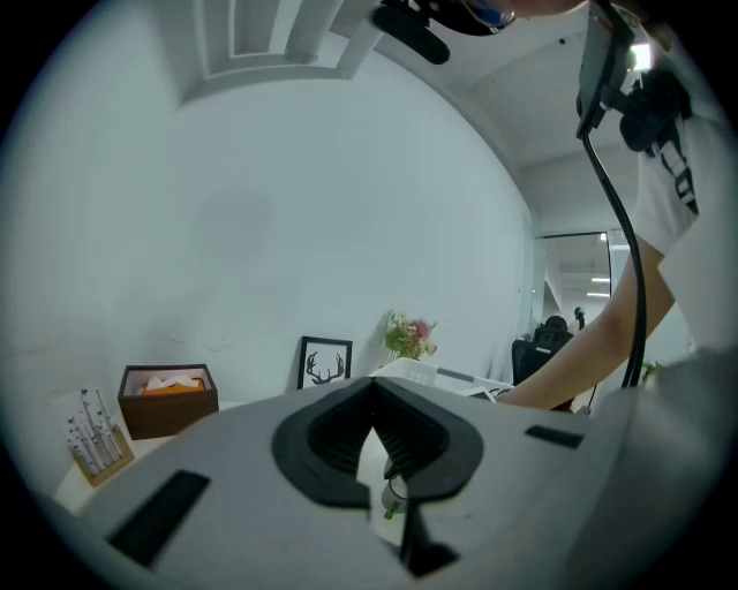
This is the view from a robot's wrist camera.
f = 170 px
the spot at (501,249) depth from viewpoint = 953 millimetres.
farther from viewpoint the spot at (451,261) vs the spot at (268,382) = The spot at (451,261).
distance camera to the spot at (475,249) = 790 millimetres.
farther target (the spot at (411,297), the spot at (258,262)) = The spot at (411,297).
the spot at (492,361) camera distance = 949 millimetres.
